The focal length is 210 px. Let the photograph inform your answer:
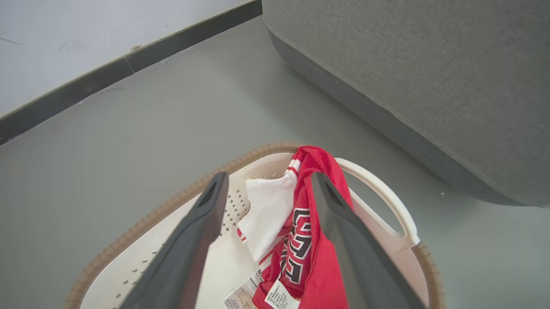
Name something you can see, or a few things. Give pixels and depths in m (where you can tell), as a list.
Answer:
- dark baseboard [129, 64]: 0.538 m
- basket [380, 190]

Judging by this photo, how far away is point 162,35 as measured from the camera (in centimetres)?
55.3

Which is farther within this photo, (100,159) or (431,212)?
(100,159)

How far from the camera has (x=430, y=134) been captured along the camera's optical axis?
0.937ft

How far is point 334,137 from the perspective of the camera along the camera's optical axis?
0.431m

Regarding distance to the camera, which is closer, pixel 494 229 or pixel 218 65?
pixel 494 229

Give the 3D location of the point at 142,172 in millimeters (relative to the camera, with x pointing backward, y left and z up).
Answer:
(-434, 281, -18)

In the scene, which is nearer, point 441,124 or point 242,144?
point 441,124

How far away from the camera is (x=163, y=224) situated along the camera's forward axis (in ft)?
0.806

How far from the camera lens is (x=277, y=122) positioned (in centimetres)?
46.3

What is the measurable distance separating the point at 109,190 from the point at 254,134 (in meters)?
0.317

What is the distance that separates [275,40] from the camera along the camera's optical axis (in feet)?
1.353

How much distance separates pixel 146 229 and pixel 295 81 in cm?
43.9

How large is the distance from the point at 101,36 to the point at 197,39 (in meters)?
0.245

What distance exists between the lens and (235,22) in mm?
669

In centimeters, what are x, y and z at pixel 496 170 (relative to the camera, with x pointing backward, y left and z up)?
(-25.0, -27.8, -0.8)

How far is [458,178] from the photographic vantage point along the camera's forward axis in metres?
0.299

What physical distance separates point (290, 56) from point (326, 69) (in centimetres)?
9.2
